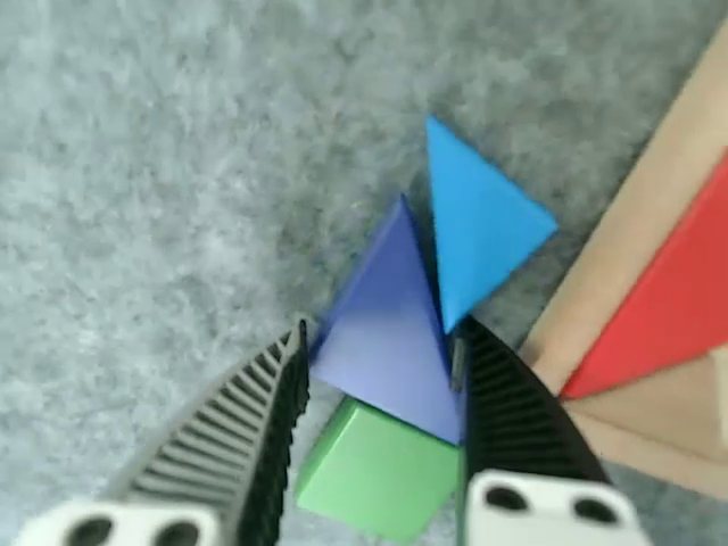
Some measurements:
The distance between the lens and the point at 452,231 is 10.6 cm.
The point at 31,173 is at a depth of 10.8 cm.
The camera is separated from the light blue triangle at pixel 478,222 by 10.5 cm.
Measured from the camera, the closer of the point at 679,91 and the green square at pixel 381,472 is the point at 679,91.
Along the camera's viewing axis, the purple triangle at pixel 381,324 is 11.3 cm out.
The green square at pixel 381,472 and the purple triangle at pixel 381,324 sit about 4.1 cm from each other.
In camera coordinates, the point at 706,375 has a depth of 12.0 cm.
